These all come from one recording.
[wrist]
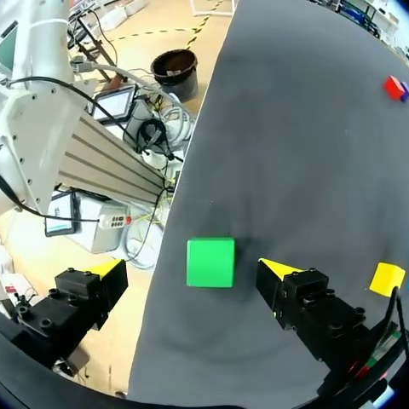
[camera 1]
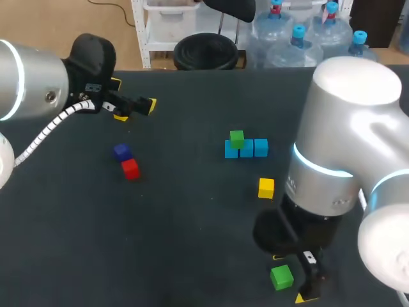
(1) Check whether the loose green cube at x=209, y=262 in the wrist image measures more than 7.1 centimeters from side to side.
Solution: No.
